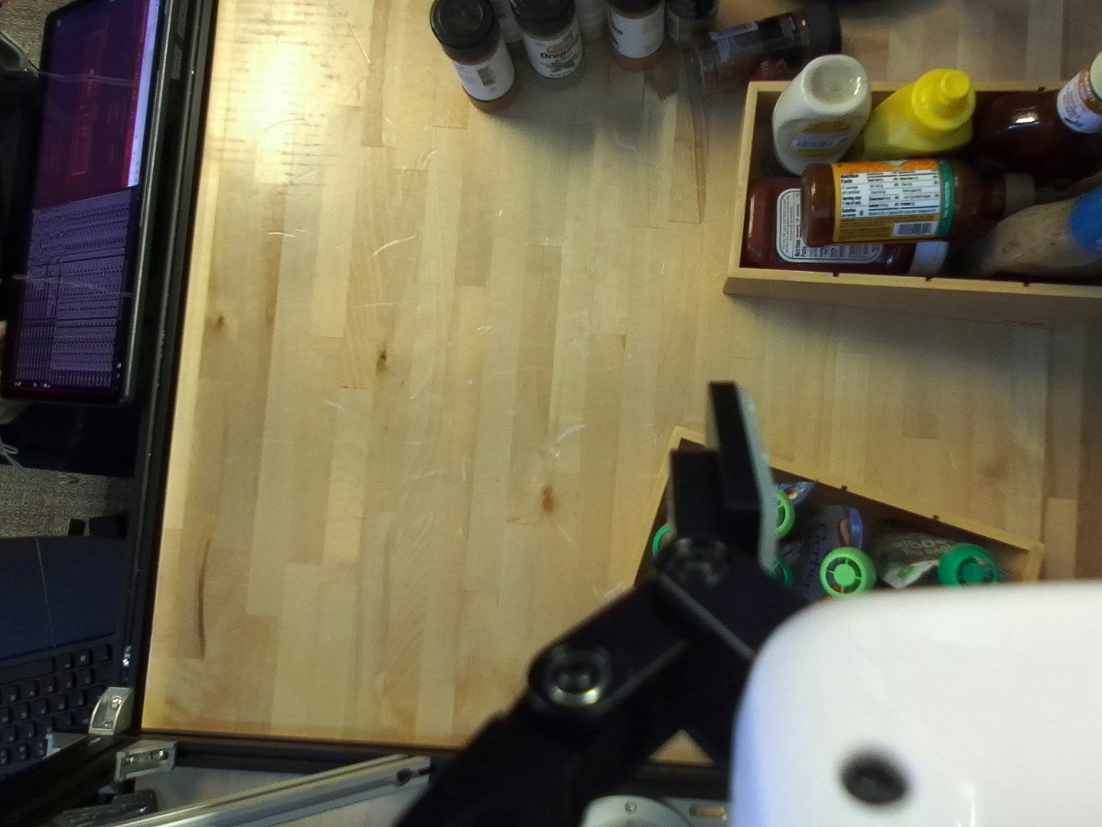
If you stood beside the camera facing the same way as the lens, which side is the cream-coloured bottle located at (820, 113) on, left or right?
right
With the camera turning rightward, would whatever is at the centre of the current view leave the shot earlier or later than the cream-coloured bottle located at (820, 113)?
earlier
